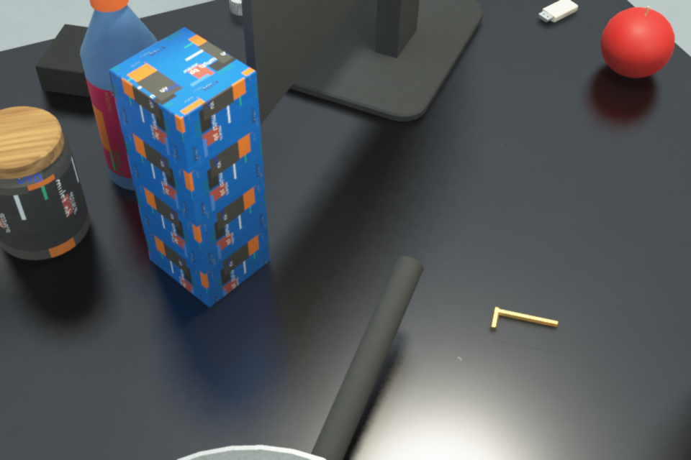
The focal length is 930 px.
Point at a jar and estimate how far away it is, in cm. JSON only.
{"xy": [38, 187], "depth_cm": 72.4}
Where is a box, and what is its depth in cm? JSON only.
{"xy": [195, 161], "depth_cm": 64.1}
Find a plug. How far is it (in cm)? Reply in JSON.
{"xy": [558, 11], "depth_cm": 102.8}
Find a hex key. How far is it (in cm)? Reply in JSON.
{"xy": [519, 317], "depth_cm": 75.0}
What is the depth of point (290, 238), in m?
0.808
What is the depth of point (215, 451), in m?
0.620
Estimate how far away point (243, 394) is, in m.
0.702
